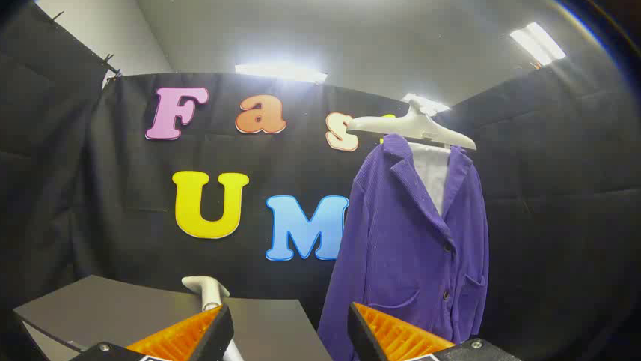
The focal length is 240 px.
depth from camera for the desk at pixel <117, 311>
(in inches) About 10.2 in
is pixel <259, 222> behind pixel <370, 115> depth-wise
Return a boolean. False
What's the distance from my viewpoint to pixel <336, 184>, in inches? About 43.3 in
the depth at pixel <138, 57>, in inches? About 52.3 in
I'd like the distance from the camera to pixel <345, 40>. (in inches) About 83.8 in
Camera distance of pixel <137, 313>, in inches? About 10.9 in
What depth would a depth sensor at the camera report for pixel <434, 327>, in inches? About 16.1 in
